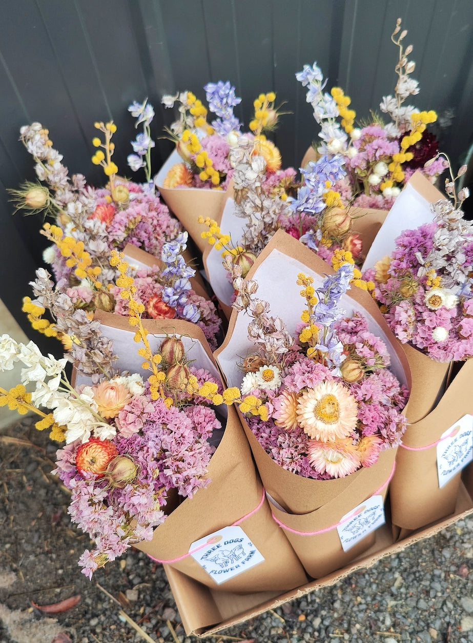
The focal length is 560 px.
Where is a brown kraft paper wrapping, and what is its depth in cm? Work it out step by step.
Position in the image: (419, 414)
Endpoints: (416, 172), (424, 525)
Apparent size = √((424 − 416)² + (525 − 172)²) = 353 px
True size ≈ 29.9 cm
Distance from the camera = focal length × true size / apparent size = 560 × 29.9 / 353 = 47.4 cm
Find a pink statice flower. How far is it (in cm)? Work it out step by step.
Position in the image: (139, 470)
Endpoints: (81, 564), (216, 381)
Apparent size = √((216 − 81)² + (564 − 381)²) = 227 px
True size ≈ 15.5 cm
Distance from the camera = focal length × true size / apparent size = 560 × 15.5 / 227 = 38.2 cm
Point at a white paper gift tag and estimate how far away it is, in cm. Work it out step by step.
Position in the image: (226, 553)
Endpoints: (190, 554), (259, 552)
Apparent size = √((259 − 190)² + (554 − 552)²) = 69 px
True size ≈ 5.7 cm
Distance from the camera = focal length × true size / apparent size = 560 × 5.7 / 69 = 46.3 cm
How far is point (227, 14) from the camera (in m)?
0.568
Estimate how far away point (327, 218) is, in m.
0.432
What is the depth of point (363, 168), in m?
0.518
